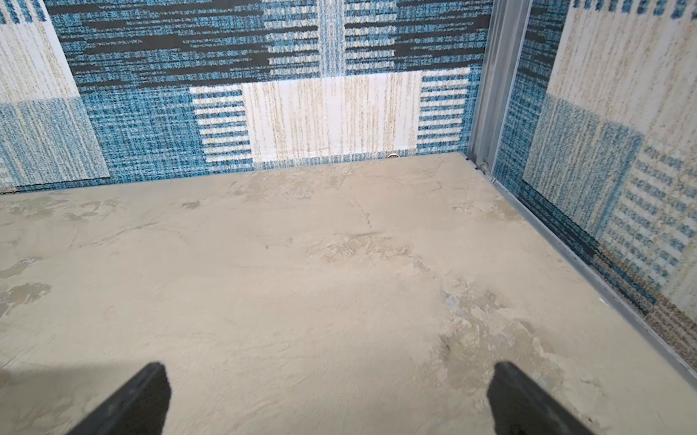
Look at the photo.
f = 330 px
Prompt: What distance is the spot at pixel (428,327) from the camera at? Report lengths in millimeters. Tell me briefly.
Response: Measured from the camera, the spot at pixel (428,327) is 261 mm away.

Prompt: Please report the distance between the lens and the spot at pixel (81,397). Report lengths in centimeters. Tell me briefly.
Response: In this image, the depth of the spot at pixel (81,397) is roughly 21.5 cm.

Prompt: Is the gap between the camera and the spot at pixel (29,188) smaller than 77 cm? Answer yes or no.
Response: yes

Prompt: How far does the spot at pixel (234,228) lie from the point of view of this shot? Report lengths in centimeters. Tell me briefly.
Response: The distance from the camera to the spot at pixel (234,228) is 35.5 cm.

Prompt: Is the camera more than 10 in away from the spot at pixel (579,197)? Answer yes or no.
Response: yes

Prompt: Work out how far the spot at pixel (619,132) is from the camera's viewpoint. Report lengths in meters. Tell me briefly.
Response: The spot at pixel (619,132) lies at roughly 0.315 m from the camera.

